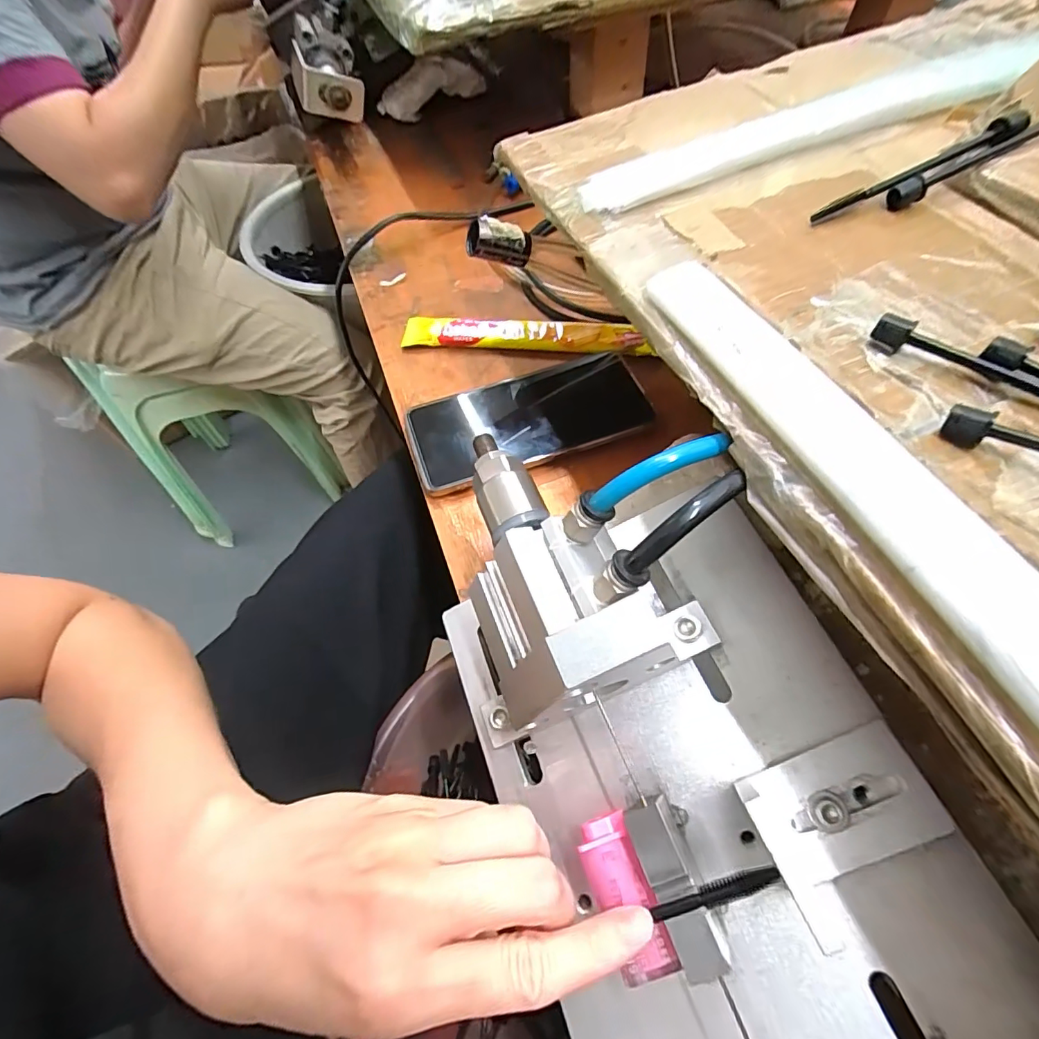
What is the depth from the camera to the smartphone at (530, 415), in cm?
35.2
